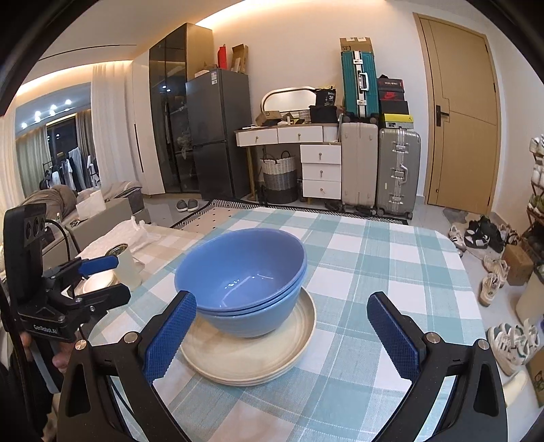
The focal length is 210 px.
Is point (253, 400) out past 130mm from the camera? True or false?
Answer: True
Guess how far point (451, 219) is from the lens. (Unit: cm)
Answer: The camera sees point (451, 219) at a depth of 169.3cm.
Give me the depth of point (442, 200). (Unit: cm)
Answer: Along the camera's viewing axis, point (442, 200) is 198.8cm out.
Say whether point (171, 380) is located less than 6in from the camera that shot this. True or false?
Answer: False
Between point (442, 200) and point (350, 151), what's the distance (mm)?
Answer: From point (442, 200) to point (350, 151) it is 1443mm.
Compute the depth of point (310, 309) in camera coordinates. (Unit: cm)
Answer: The z-distance from the camera to point (310, 309) is 31.6cm.
